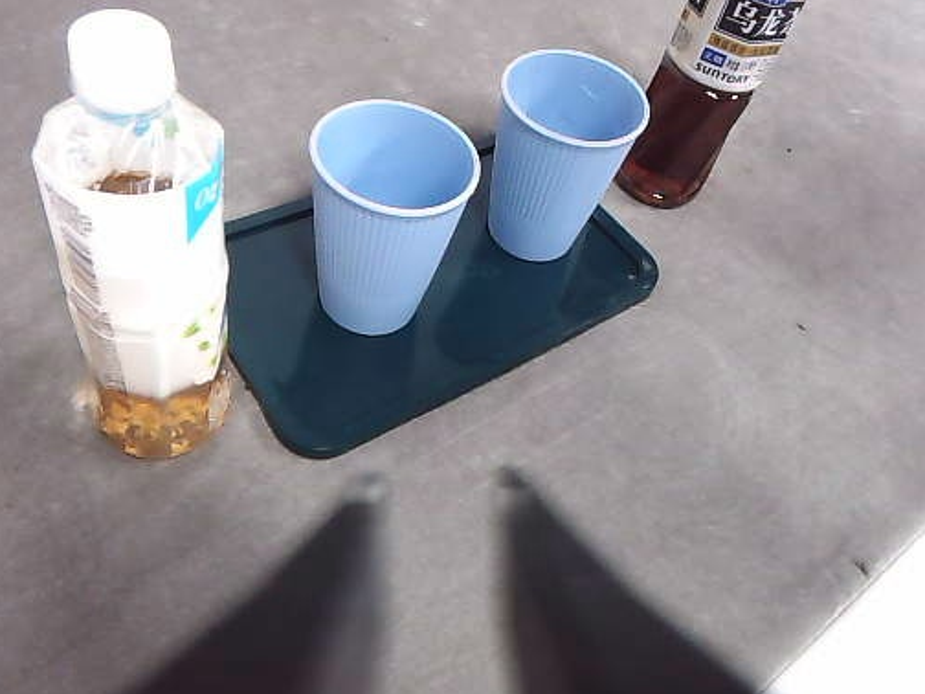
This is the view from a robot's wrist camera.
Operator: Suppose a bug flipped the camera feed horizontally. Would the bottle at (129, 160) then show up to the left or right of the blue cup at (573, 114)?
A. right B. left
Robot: A
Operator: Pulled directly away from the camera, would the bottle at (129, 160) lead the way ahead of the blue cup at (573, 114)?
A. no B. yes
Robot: A
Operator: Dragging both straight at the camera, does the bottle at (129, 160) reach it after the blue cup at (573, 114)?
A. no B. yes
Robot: A
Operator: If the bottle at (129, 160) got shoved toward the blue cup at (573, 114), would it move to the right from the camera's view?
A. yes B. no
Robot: A
